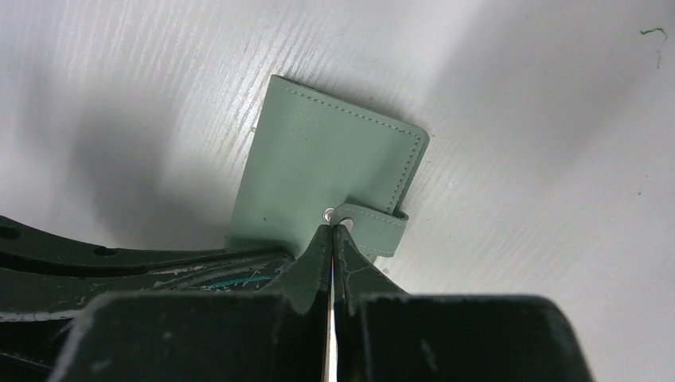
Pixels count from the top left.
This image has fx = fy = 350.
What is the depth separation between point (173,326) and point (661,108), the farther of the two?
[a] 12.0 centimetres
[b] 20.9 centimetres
[a] 12.0 centimetres
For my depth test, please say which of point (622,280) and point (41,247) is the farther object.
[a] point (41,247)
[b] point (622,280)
[b] point (622,280)
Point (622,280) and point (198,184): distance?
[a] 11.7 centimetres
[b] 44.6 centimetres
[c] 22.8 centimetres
[c] 22.8 centimetres
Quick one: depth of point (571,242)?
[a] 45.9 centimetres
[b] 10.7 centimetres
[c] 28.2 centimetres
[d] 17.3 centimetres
[d] 17.3 centimetres
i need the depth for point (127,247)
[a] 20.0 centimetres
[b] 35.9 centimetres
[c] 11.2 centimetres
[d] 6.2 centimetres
[a] 20.0 centimetres
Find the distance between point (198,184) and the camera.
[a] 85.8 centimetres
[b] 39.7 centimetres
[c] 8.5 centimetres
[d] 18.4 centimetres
[d] 18.4 centimetres
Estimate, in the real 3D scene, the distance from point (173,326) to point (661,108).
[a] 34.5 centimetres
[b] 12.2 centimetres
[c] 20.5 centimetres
[c] 20.5 centimetres
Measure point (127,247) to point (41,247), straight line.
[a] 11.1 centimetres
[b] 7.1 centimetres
[b] 7.1 centimetres
